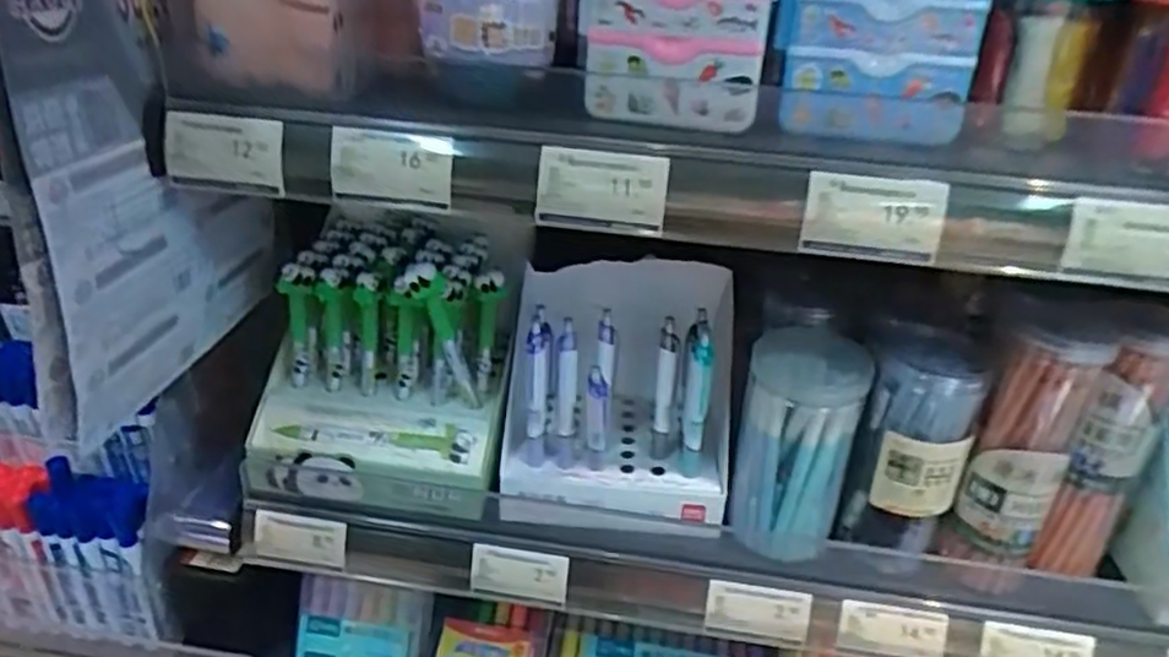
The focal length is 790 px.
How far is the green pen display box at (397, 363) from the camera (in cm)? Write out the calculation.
Edges: (403, 212), (360, 503)
Physical span ≈ 21.8 cm
Apparent span = √((403 - 360)² + (503 - 212)²) = 294 px
Depth = focal length · physical span / apparent span = 790 · 21.8 / 294 = 58.6 cm
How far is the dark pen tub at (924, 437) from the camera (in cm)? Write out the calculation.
Edges: (941, 329), (894, 551)
Physical span ≈ 14.4 cm
Apparent span = √((941 - 894)² + (551 - 329)²) = 227 px
Depth = focal length · physical span / apparent span = 790 · 14.4 / 227 = 50.1 cm
